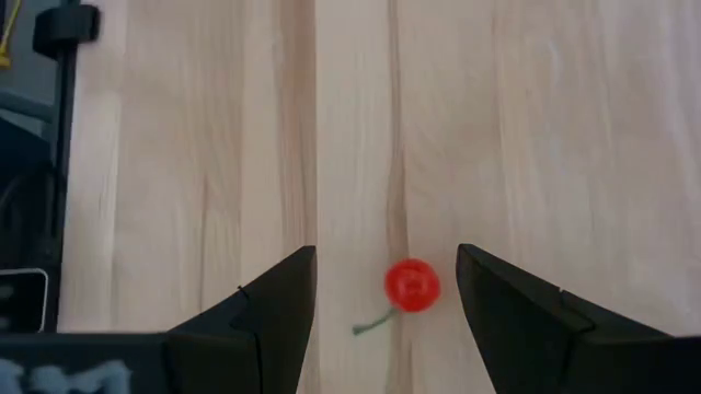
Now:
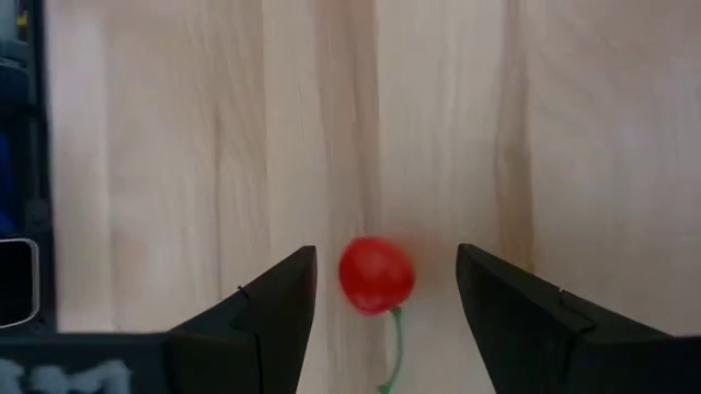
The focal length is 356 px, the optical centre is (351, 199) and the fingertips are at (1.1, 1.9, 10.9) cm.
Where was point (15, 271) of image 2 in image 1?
[30, 297]
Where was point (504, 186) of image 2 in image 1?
[392, 236]
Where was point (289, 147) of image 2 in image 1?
[257, 207]
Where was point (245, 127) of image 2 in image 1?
[226, 190]
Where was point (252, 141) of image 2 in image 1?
[230, 201]
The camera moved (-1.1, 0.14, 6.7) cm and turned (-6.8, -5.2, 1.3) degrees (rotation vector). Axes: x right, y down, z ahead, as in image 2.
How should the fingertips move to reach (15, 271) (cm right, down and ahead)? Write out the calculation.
In image 1: (30, 297)
Lens distortion: small
Without the rotation = (30, 297) rotated by (6.8, 5.2, -1.3) degrees = (93, 254)
Shift in x = 93 − 15 = 78 px
Pixels from centre = 93 − 351 = -258 px
Depth = (focal length × move right − pixels from centre × move ahead) / shift = (356 × (-1.1) − (-258) × 6.7) / 78 = (-391.6 − (-1728.6)) / 78 = 1337 / 78 = 17.1 cm
Right of the camera ≈ -16.3 cm
Down from the camera ≈ 3.5 cm
From the fingertips = (right, down, depth) − fingertips = (-16.3, 3.5, 17.1) − (1.1, 1.9, 10.9) = (-17.4, 1.6, 6.2) cm
Between the fingers? no
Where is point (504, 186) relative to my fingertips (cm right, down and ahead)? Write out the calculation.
In image 1: (392, 236)
Lens distortion: small
Without the rotation = (392, 236) rotated by (6.8, 5.2, -1.3) degrees = (425, 193)
Shift in x = 425 − 504 = -79 px
Pixels from centre = 425 − 351 = 74 px
Depth = (focal length × move right − pixels from centre × move ahead) / shift = (356 × (-1.1) − 74 × 6.7) / (-79) = (-391.6 − 495.8) / (-79) = -887.4 / (-79) = 11.2 cm
Right of the camera = (x − centre x) × depth / focal length = (504 − 351) × 11.2 / 356 = 4.8 cm
Down from the camera = (y − centre y) × depth / focal length = (186 − 199) × 11.2 / 356 = -0.4 cm
From the fingertips = (right, down, depth) − fingertips = (4.8, -0.4, 11.2) − (1.1, 1.9, 10.9) = (3.7, -2.3, 0.3) cm
Between the fingers? no
